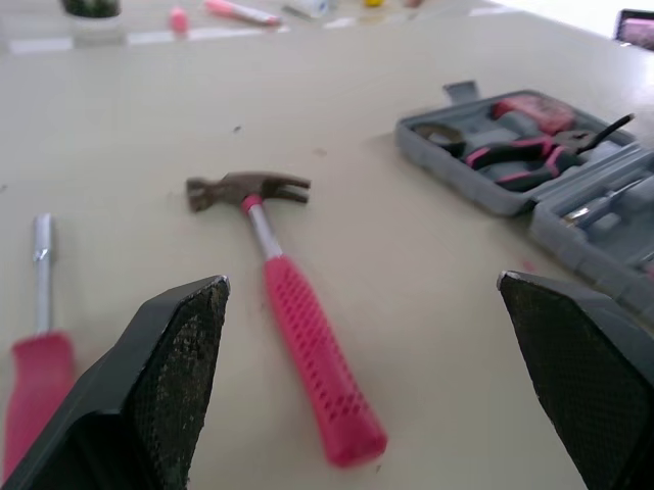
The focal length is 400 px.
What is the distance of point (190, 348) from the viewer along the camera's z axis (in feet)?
0.249

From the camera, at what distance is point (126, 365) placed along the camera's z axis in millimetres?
60

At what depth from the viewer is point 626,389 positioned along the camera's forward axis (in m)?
0.061

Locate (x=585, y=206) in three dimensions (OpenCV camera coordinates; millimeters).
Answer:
(159, -24, 253)

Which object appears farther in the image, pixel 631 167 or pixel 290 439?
pixel 631 167

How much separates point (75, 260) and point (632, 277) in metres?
0.269

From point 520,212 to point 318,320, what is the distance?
15.8 cm

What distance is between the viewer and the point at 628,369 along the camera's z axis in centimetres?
6.1

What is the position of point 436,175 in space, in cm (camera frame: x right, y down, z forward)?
(7.1, -4.8, 27.4)

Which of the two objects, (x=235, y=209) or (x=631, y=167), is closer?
(x=235, y=209)

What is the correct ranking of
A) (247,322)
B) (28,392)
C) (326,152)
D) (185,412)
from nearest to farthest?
(185,412)
(28,392)
(247,322)
(326,152)

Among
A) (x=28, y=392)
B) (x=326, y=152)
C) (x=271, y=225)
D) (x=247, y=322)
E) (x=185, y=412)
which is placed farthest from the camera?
(x=326, y=152)

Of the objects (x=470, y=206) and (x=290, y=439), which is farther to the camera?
(x=470, y=206)

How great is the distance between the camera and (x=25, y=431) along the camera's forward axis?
0.391ft

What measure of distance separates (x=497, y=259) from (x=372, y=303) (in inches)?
3.18

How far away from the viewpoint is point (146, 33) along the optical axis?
1.400ft

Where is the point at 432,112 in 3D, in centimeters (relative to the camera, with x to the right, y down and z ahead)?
(7.7, -10.2, 31.2)

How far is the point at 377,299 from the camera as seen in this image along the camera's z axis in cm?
19.0

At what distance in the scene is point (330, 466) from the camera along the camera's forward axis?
5.26 inches

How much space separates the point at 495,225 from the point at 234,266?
0.156 metres

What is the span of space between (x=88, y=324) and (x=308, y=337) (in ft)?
0.290

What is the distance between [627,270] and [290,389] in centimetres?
17.9

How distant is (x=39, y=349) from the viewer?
5.47 inches
